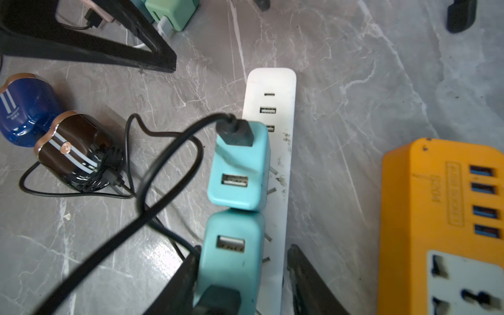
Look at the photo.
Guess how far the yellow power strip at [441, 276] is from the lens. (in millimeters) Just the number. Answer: 93
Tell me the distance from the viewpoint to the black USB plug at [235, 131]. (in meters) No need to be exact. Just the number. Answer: 0.08
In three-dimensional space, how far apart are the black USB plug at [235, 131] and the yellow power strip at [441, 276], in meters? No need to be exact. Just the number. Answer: 0.13
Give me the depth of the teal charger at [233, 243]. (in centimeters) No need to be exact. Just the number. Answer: 8
